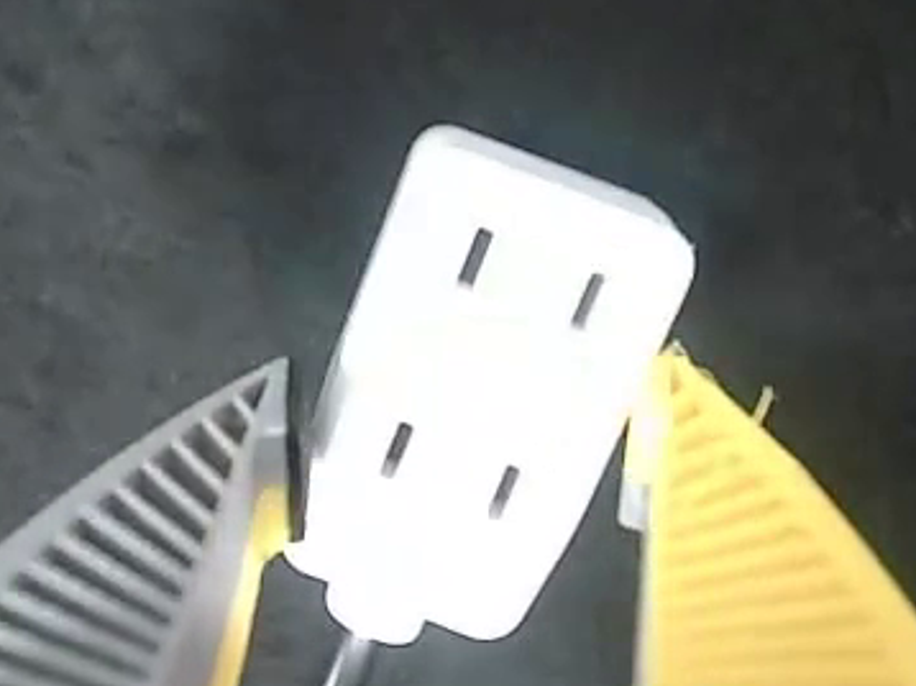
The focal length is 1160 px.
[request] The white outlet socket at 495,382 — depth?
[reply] 12.1 cm
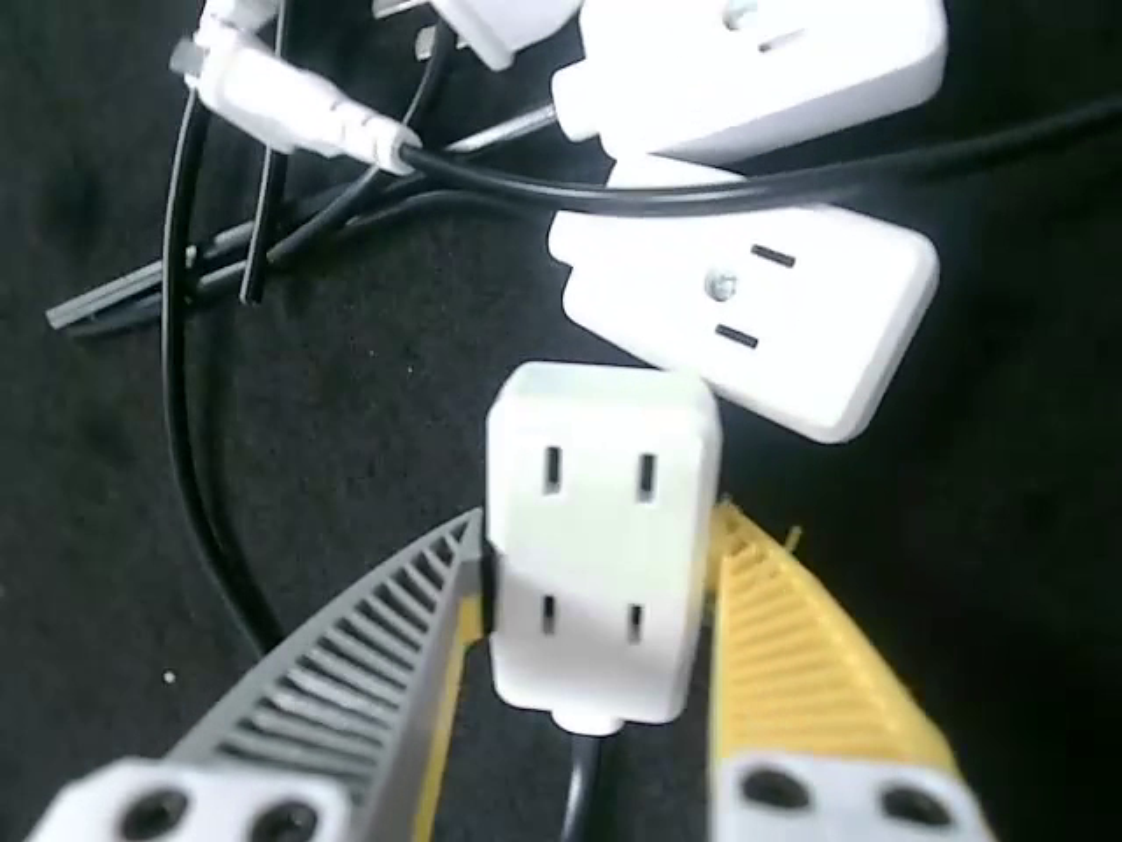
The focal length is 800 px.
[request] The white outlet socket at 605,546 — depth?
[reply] 11.2 cm
